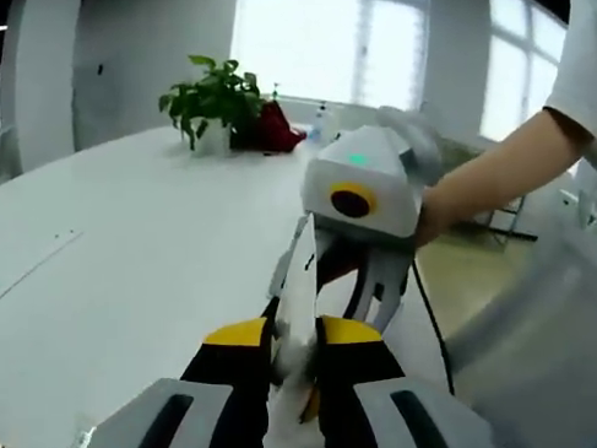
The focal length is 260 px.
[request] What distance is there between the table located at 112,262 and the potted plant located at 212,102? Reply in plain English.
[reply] Measured in 3D, the distance from the table located at 112,262 to the potted plant located at 212,102 is 585 mm.
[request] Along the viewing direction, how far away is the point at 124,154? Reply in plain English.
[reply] The z-distance from the camera to the point at 124,154 is 769 mm.
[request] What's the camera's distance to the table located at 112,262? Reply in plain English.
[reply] The table located at 112,262 sits 312 mm from the camera.
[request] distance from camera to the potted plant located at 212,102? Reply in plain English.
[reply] The distance from the camera to the potted plant located at 212,102 is 707 mm.
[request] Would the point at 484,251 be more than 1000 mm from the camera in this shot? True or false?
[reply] True.
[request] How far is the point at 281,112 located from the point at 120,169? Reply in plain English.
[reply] The point at 120,169 lies at a distance from the point at 281,112 of about 616 mm.
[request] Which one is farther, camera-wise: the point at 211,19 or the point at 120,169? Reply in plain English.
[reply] Measured from the camera, the farther of the point at 211,19 and the point at 120,169 is the point at 211,19.
